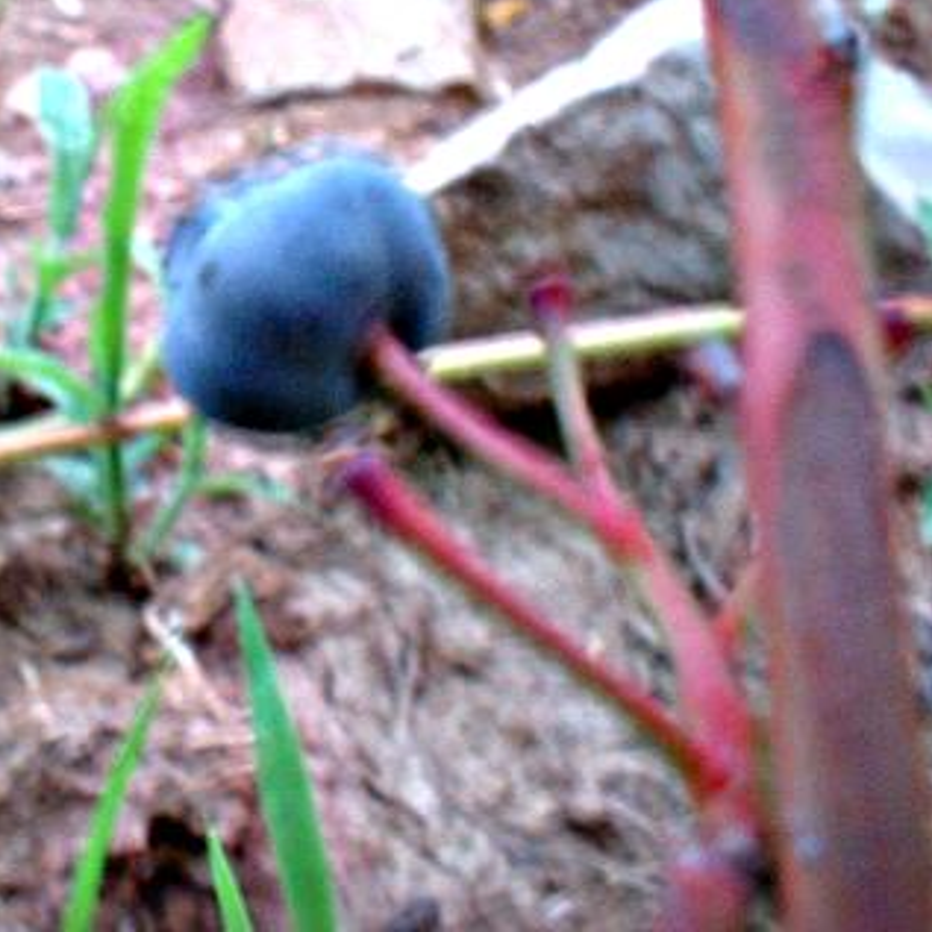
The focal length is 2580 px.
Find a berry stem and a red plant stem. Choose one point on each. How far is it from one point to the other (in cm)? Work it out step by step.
Berry stem: at (518, 610), depth ≈ 14.0 cm
Red plant stem: at (660, 583), depth ≈ 13.9 cm
Difference across the image ≈ 0.8 cm
Depth difference = 14.0 - 13.9 = 0.1 cm
Total distance = √(difference across the image² + depth difference²) = √(0.8² + 0.1²) = 0.8 cm
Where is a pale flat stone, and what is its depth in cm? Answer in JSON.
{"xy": [360, 1], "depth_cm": 35.0}
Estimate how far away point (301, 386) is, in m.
0.159
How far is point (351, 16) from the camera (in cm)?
34.6
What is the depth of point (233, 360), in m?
0.162
